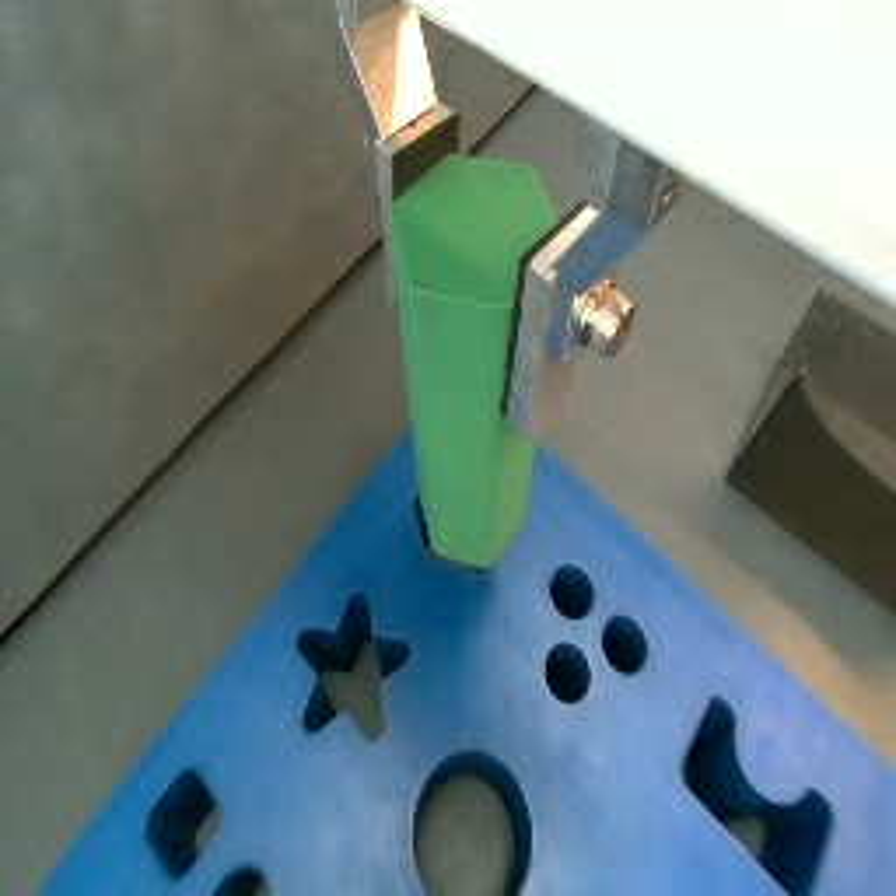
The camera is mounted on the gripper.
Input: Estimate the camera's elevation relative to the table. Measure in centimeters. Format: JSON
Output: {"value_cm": 27.7}
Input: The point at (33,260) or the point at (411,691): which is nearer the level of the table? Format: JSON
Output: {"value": "point at (411,691)"}
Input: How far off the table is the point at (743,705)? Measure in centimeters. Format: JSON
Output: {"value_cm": 5.0}
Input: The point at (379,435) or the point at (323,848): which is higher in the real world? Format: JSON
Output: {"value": "point at (323,848)"}
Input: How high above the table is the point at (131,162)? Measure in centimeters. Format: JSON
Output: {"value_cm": 8.8}
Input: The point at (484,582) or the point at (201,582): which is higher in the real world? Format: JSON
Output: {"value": "point at (484,582)"}
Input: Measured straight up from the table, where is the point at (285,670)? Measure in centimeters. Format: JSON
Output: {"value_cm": 4.9}
